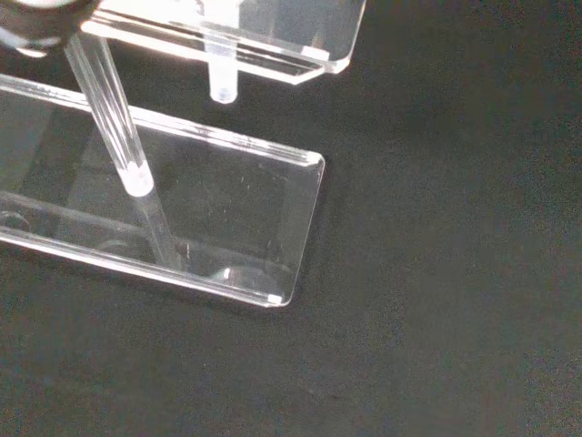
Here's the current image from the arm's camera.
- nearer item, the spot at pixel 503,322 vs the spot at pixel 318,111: The spot at pixel 503,322.
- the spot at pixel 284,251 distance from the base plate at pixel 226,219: 3.8 centimetres.
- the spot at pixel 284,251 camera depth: 31.3 centimetres.
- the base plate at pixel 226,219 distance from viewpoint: 31.8 centimetres.
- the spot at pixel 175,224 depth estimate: 31.5 centimetres.
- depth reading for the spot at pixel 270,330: 29.5 centimetres.
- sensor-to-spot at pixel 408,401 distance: 28.6 centimetres.
